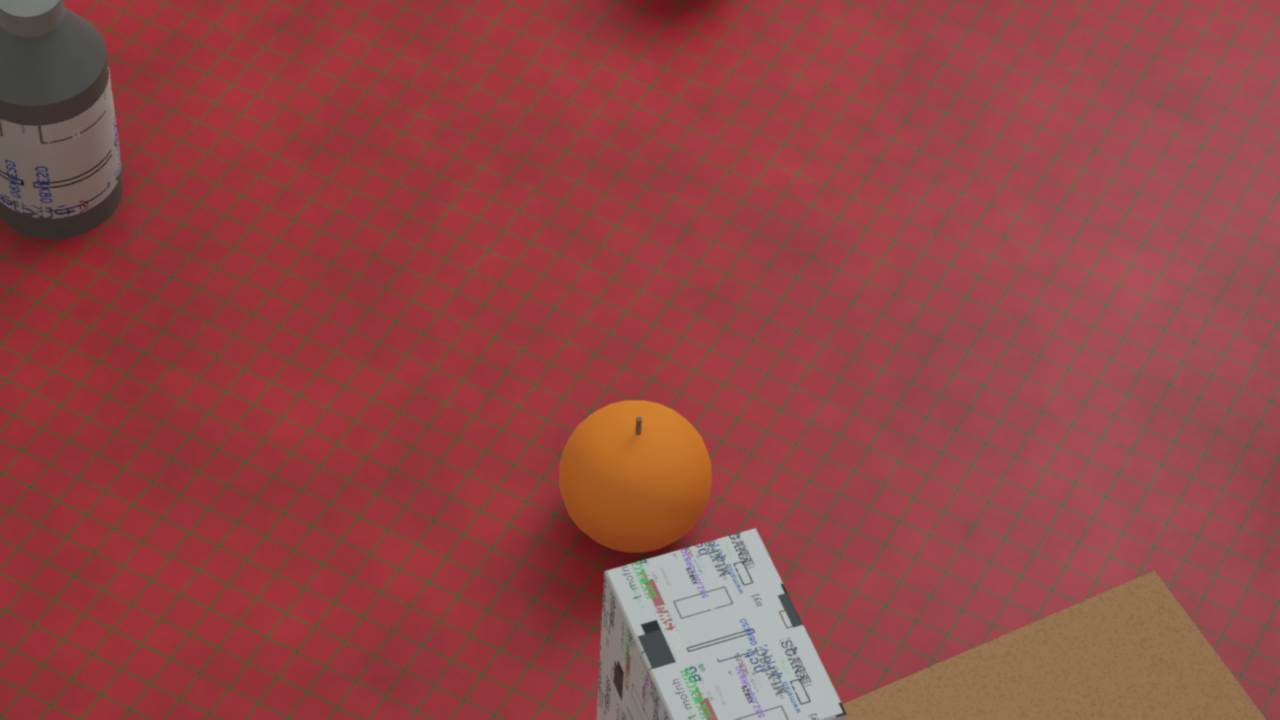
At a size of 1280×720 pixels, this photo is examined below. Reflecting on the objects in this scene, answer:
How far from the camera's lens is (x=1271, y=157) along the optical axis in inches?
62.84

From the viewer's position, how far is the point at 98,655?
4.534ft

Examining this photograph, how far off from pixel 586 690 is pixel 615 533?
69mm

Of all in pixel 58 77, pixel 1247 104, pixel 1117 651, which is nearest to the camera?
pixel 1117 651

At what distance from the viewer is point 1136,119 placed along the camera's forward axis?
160.9 centimetres

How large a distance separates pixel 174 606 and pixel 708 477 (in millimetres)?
240

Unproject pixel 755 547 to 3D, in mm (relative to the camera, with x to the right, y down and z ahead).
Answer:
(44, 72, 1227)

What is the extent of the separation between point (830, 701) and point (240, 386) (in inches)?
15.98

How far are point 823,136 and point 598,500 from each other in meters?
0.29

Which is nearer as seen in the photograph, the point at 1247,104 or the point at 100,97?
the point at 100,97

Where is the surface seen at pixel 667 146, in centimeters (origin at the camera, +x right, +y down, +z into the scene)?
(1.4, -10.6, 158.5)

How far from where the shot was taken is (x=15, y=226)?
1.53 meters

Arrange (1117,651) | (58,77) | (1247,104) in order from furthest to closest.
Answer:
1. (1247,104)
2. (58,77)
3. (1117,651)

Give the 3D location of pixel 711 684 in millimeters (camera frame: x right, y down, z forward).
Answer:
(26, 120, 1187)

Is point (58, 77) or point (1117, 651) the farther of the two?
point (58, 77)

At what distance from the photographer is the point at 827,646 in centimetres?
140.0

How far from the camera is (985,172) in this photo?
158.2cm

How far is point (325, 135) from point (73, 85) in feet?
0.52

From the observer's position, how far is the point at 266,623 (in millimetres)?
1396

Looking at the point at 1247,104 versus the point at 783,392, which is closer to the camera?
the point at 783,392

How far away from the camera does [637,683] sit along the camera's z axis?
1.21 metres

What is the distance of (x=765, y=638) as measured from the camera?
1201mm

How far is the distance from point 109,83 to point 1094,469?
0.49m
